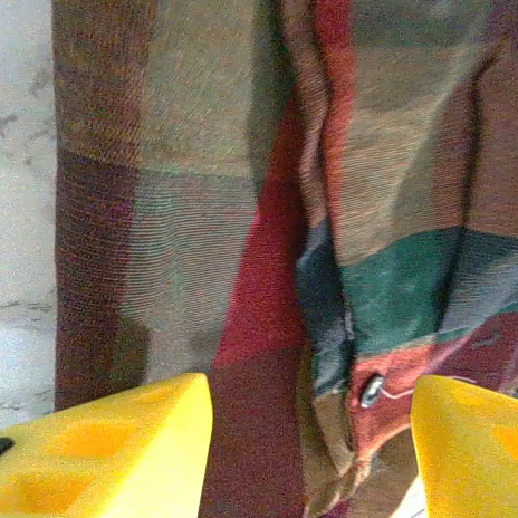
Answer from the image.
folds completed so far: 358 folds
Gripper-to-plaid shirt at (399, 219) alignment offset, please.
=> right by 2.2 cm, then up by 2.6 cm
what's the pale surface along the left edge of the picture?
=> a white marble-look surface
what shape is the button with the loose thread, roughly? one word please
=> round
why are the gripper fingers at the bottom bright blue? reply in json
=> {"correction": "the gripper fingers are yellow, not blue"}
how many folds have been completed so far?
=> 358 folds have been completed so far.
